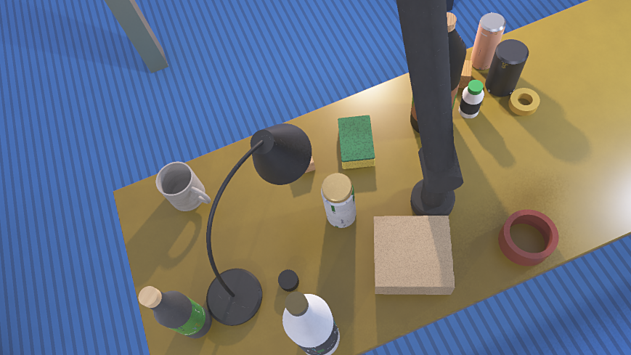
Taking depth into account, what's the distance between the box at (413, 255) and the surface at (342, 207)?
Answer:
15.9 cm
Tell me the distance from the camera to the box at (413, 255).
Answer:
91.4 cm
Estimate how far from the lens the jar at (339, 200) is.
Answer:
89.4 cm
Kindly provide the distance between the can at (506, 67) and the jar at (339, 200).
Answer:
46.1 cm
